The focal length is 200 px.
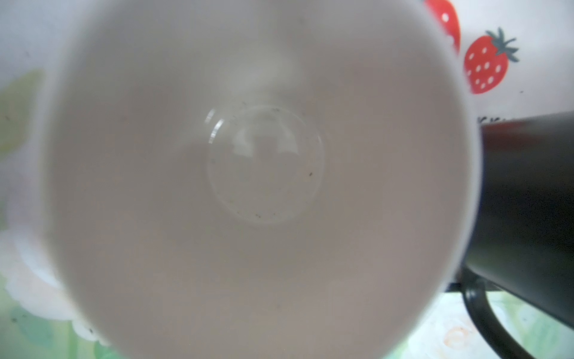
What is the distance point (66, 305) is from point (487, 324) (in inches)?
10.16

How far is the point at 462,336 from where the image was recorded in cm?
15.9

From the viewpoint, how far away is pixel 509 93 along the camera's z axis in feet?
0.453

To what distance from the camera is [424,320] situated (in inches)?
6.02

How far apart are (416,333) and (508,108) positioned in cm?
16.6

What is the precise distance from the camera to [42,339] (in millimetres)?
128

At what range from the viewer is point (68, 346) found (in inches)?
5.13

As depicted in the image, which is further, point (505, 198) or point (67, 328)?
point (67, 328)

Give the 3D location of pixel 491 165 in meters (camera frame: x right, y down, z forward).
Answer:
(0.089, -0.003, 0.085)

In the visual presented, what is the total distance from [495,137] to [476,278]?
8.8cm

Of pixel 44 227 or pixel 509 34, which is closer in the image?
pixel 44 227

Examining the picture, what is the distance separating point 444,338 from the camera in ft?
0.517

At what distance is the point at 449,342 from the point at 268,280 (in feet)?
0.608

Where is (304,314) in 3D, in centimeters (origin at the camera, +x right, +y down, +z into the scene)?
(0.8, 4.5, 6.8)

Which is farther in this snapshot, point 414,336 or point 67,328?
point 414,336

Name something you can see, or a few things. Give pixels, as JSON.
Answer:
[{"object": "pale lavender cup", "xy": [264, 186]}, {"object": "black cup", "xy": [528, 202]}]

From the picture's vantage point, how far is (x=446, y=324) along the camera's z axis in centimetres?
15.6

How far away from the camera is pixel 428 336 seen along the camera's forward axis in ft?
0.511
